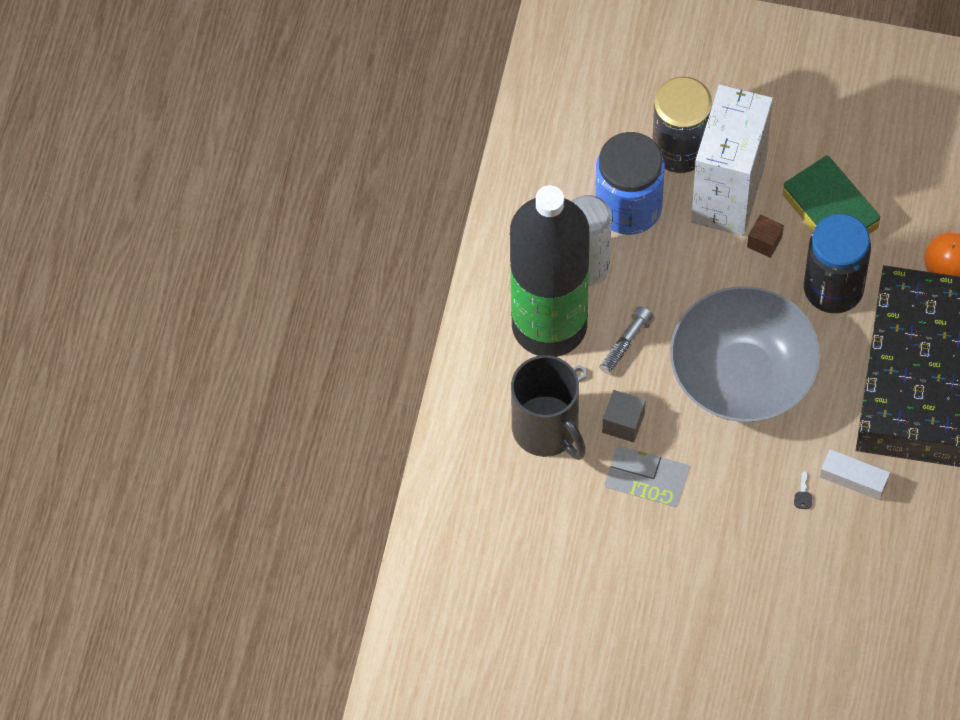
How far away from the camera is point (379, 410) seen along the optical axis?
5260 millimetres

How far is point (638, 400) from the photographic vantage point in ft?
14.252

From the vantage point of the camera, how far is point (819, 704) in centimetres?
422.7

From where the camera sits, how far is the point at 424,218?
5.385m

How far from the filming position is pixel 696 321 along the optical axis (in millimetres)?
4394

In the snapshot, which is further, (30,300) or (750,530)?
(30,300)

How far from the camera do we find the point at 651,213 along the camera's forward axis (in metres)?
4.441

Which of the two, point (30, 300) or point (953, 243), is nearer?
point (953, 243)

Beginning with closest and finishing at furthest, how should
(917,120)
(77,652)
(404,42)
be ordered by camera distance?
(917,120) < (77,652) < (404,42)

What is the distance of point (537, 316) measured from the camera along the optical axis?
14.168ft

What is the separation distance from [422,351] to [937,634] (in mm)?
1233

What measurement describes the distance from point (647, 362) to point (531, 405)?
0.473ft

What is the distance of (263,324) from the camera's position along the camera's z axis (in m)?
5.319

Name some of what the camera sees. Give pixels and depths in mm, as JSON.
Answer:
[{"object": "cube", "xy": [623, 416], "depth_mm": 4336}, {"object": "bottle", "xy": [549, 274], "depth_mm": 4218}]

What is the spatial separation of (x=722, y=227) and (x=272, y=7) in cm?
126.4

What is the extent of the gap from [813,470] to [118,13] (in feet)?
5.295

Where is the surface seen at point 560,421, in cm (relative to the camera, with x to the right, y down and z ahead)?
(9.0, 6.8, 428.0)

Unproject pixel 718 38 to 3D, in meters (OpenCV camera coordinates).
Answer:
(0.285, -0.384, 4.586)
